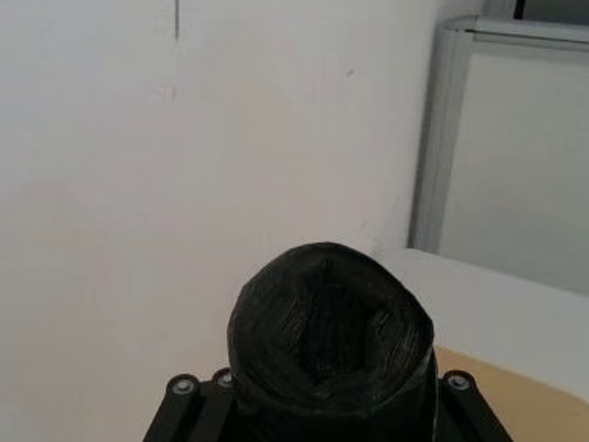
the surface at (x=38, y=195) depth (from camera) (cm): 21.7
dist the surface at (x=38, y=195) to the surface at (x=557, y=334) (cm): 47.8
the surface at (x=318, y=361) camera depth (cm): 13.0
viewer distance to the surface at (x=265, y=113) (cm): 35.3
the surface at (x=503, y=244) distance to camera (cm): 70.9
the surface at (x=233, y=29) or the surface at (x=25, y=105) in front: surface at (x=25, y=105)
